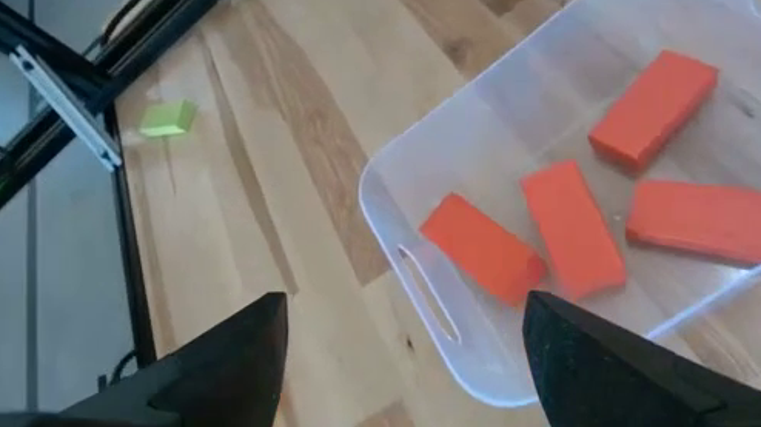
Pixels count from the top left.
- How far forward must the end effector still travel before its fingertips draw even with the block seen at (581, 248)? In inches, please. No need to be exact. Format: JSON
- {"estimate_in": 5}
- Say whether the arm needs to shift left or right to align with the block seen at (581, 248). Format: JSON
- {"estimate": "right"}
